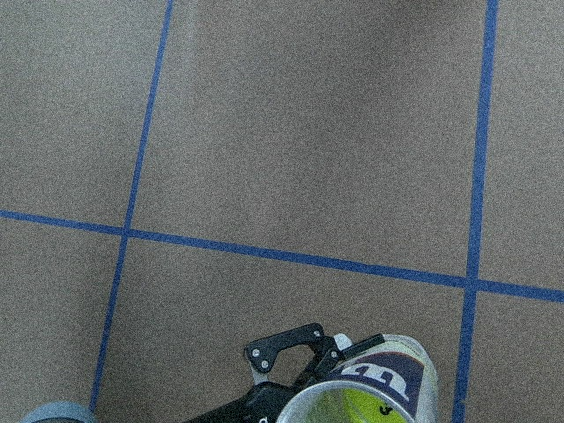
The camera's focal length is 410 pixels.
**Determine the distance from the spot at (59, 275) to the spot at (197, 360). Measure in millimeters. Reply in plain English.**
Straight-line distance, the spot at (59, 275) to the spot at (197, 360): 236 mm.

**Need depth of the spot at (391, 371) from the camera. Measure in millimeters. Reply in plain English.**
The spot at (391, 371) sits 245 mm from the camera.

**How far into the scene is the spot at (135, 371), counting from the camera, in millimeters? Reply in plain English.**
The depth at the spot at (135, 371) is 478 mm.

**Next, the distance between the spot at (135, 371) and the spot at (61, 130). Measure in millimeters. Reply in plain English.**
Measured in 3D, the distance from the spot at (135, 371) to the spot at (61, 130) is 353 mm.

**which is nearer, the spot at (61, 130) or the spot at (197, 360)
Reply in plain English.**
In the comparison between the spot at (61, 130) and the spot at (197, 360), the closer to the camera is the spot at (197, 360).

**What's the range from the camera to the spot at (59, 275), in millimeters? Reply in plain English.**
Looking through the camera, the spot at (59, 275) is about 542 mm away.

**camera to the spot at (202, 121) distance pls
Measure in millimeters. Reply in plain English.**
Seen from the camera, the spot at (202, 121) lies at a depth of 501 mm.

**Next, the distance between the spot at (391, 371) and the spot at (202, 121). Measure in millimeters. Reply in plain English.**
The distance of the spot at (391, 371) from the spot at (202, 121) is about 367 mm.

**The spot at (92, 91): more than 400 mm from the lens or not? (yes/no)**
Yes

